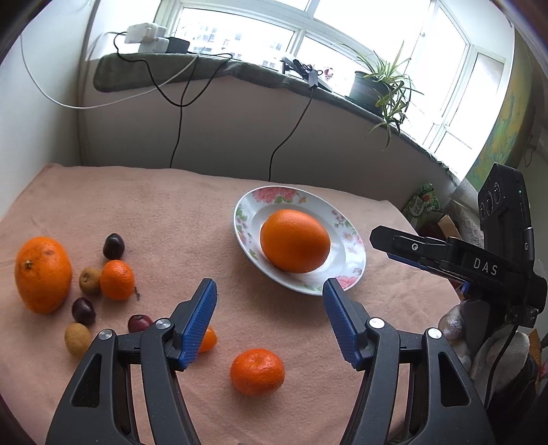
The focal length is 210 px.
Operator: Imagine walking toward the camera from a point far beyond both objects along its line of sight. Which would you reach first, the kiwi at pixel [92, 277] or the potted plant?
Robot: the potted plant
Operator: When the wrist drifts left in the image from above the kiwi, is it going toward or away from the potted plant?
Robot: away from
Operator: Suppose the potted plant was accidentally set down in the kiwi's spot. To return it, should it go right or left in this view?
Robot: right
Operator: Does the kiwi fail to be nearer the camera than the potted plant?
Robot: no
